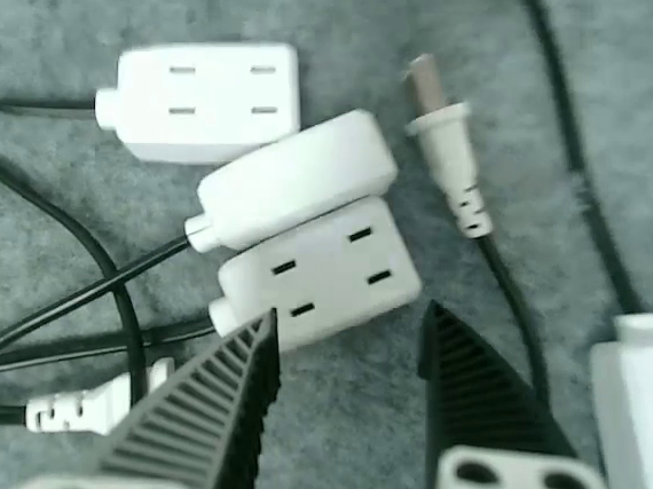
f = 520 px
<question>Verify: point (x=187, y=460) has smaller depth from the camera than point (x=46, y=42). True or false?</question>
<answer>True.</answer>
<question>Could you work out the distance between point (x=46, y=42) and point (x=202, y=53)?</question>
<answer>~4.7 centimetres.</answer>
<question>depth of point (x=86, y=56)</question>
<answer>~13.3 centimetres.</answer>
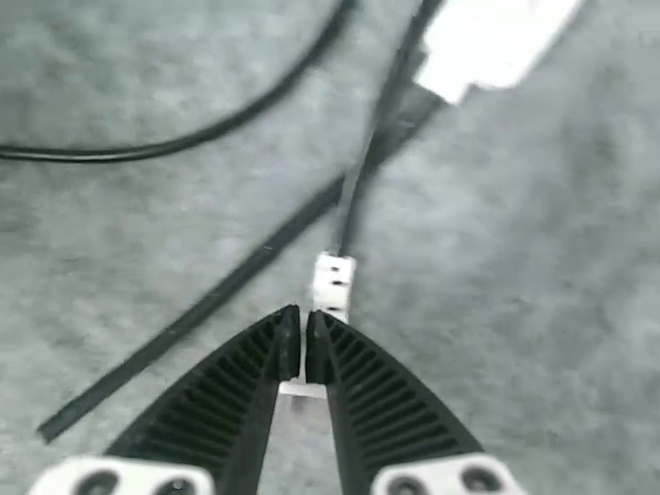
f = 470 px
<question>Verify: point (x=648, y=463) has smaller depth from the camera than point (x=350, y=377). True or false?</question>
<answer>False.</answer>
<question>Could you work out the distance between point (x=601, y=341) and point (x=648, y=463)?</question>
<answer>~4.8 centimetres.</answer>
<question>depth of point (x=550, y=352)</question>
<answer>~14.4 centimetres.</answer>
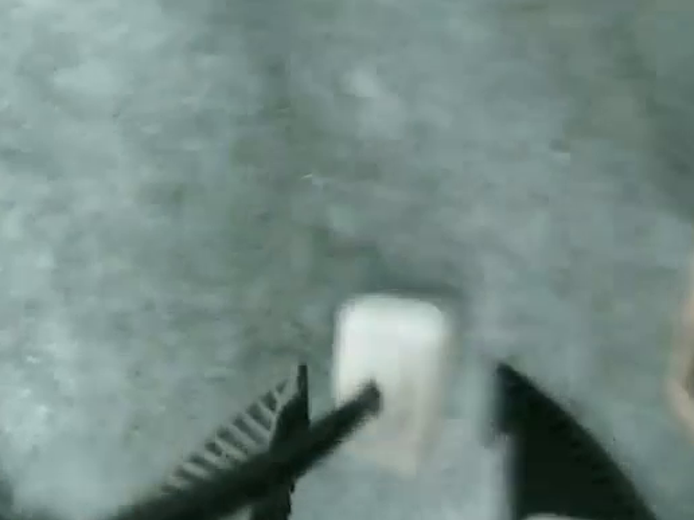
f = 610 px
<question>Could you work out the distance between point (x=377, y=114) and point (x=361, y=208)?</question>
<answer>~1.8 centimetres.</answer>
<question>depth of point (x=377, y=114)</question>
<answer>~11.7 centimetres.</answer>
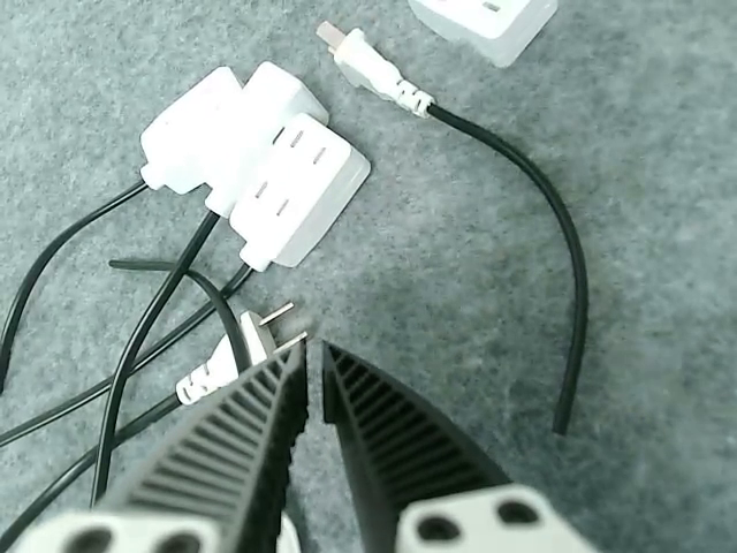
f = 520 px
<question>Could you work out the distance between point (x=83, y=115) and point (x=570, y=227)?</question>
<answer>~19.7 centimetres.</answer>
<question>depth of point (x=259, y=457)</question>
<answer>~8.8 centimetres.</answer>
